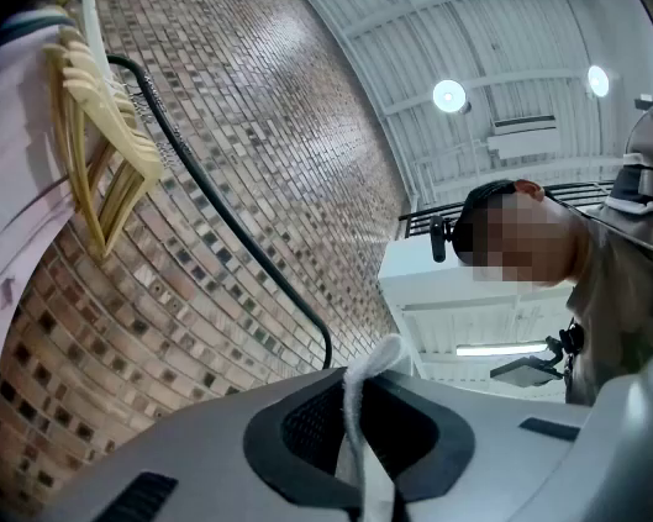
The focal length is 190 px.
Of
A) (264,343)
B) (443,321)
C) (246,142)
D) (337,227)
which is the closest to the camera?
(264,343)

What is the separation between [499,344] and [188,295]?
3010 millimetres

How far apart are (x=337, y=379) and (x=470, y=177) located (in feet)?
16.89

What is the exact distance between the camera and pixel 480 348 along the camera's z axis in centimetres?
173.5

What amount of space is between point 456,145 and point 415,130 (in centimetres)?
96.3

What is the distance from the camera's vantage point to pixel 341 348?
1085mm

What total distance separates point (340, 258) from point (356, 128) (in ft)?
5.92

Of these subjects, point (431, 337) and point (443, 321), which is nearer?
point (443, 321)

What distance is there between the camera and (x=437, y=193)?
3.99 metres

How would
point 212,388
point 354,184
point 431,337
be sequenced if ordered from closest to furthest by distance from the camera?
point 212,388
point 354,184
point 431,337

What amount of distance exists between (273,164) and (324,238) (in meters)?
0.51

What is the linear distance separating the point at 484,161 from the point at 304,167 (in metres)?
4.48

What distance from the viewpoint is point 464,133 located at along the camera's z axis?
2993 mm

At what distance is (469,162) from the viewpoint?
128.99 inches

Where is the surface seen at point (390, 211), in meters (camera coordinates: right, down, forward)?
(0.885, -0.706, 2.483)

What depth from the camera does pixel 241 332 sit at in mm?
646

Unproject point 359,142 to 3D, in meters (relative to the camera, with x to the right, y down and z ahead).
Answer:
(0.367, -1.429, 2.032)

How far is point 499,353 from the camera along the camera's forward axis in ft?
5.29

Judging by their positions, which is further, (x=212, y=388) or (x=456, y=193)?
(x=456, y=193)

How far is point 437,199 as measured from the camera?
4.04 meters

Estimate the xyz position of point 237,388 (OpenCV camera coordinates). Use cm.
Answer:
(-33.9, 45.6, 57.0)

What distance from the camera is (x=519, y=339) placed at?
173.0 centimetres

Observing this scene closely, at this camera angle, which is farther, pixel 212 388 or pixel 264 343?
pixel 264 343
